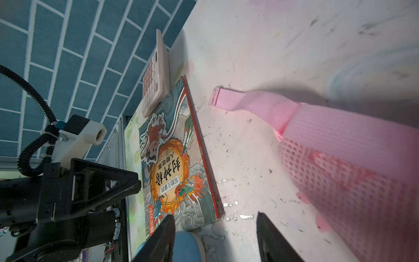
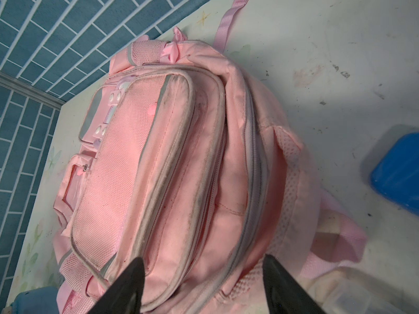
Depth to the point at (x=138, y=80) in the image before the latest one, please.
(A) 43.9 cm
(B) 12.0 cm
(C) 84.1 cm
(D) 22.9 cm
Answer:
A
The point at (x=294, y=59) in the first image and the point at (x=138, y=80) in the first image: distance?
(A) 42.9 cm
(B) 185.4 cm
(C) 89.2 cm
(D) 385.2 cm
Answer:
A
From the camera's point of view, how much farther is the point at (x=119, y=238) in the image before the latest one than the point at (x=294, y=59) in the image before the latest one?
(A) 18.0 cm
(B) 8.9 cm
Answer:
A
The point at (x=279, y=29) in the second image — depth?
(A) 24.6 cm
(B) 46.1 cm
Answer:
A
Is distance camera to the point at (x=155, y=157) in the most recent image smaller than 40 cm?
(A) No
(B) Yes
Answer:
B
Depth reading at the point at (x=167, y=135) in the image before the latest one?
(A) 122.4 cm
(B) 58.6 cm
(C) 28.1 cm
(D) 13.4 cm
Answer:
C
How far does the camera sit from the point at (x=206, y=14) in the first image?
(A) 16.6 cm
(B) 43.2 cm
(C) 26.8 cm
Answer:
C
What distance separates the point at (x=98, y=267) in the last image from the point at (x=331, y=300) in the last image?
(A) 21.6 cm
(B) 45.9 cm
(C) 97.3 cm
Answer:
A
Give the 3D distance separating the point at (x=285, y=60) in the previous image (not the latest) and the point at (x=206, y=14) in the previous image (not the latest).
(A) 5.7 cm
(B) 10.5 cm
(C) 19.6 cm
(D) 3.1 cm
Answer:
C
